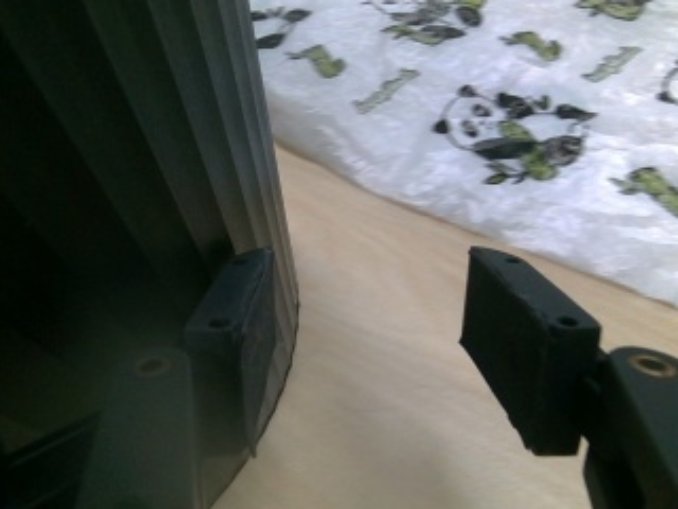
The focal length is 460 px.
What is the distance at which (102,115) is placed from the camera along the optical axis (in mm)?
63

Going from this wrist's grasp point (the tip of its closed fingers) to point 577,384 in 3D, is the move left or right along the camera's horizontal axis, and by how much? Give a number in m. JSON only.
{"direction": "right", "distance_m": 0.031}

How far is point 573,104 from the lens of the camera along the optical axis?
0.791 feet

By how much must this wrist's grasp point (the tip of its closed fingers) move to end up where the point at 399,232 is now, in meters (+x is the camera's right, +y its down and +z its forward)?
(0.020, -0.016, 0.090)

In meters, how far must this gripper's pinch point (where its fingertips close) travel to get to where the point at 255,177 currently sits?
0.04

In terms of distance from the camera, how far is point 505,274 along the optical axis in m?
0.09

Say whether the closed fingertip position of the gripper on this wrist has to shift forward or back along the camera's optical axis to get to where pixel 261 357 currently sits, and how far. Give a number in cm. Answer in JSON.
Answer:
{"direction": "back", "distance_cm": 2.7}

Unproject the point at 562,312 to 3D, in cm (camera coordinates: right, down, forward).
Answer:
(3.6, 0.9, 7.4)

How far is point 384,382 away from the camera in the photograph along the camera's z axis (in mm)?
164

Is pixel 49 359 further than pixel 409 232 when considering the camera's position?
No

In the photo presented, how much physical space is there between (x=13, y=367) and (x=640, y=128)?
265mm

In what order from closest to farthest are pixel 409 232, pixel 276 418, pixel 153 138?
1. pixel 153 138
2. pixel 276 418
3. pixel 409 232

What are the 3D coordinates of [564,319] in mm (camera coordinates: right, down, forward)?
(36, 10, 73)

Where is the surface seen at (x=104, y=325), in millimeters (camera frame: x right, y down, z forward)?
(-40, 12, 78)

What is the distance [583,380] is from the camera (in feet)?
0.23

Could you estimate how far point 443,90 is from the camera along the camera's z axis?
10.08 inches

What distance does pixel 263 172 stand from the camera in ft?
0.39

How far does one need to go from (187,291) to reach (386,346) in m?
0.10

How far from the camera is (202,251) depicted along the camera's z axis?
0.09 metres

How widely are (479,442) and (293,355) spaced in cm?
7.1

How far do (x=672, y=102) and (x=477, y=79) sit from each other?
0.10 m

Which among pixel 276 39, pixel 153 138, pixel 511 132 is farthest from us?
pixel 276 39

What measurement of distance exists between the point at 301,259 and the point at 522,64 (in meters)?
0.18

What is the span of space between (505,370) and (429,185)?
0.14 metres

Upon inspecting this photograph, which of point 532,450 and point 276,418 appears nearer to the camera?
point 532,450

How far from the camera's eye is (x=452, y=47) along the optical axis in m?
0.28

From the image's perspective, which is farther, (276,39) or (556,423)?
(276,39)
